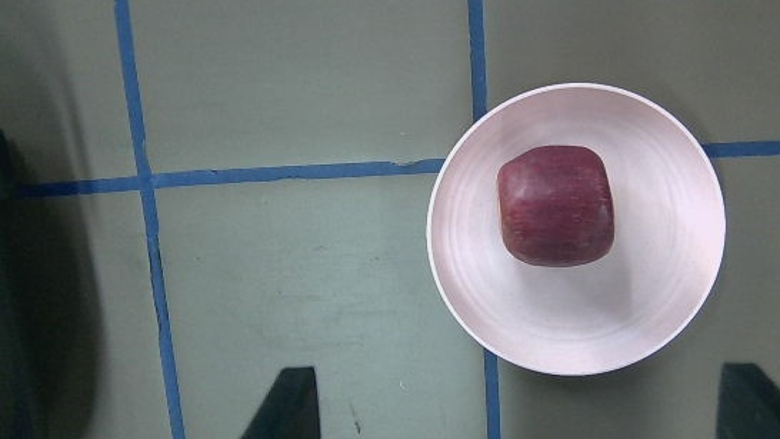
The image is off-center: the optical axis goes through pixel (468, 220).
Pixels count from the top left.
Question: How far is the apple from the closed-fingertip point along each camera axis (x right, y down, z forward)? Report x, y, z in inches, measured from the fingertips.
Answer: (1.6, -1.5, 8.8)

